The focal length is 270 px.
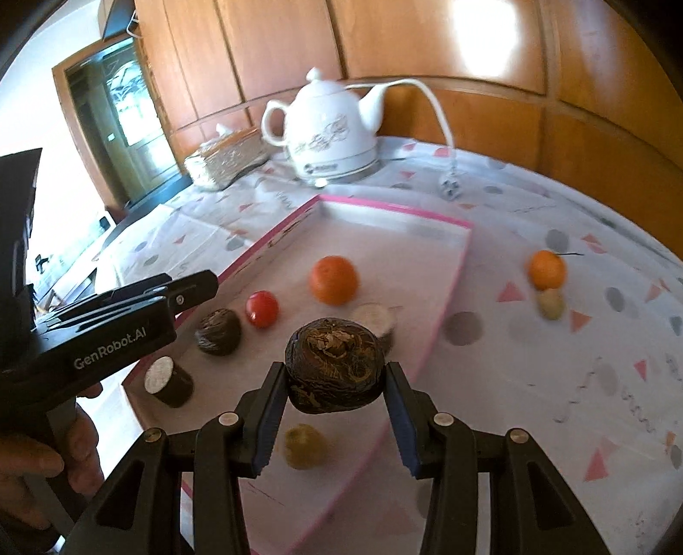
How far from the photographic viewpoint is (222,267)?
0.292 m

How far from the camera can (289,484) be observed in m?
0.119

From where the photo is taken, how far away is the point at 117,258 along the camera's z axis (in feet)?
1.349

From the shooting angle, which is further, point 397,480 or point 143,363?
point 143,363

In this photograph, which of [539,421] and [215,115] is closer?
[539,421]

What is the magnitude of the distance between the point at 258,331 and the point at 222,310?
0.035 meters

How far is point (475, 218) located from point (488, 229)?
0.066 ft

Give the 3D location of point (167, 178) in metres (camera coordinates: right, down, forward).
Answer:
(-2.558, -1.533, 3.133)

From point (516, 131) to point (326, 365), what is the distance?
1.436 feet

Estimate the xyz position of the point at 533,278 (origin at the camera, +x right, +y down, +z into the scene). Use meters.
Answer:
(0.176, -0.003, 0.197)

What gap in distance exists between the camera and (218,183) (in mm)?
507

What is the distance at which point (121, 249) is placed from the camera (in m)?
0.436

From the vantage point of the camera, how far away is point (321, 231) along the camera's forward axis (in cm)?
30.0

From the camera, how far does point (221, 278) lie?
228 mm

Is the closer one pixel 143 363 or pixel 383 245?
pixel 143 363

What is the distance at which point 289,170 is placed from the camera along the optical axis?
48.7 cm

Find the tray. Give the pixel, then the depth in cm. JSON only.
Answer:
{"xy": [397, 208], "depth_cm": 26.6}

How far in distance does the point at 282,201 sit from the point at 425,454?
0.365m
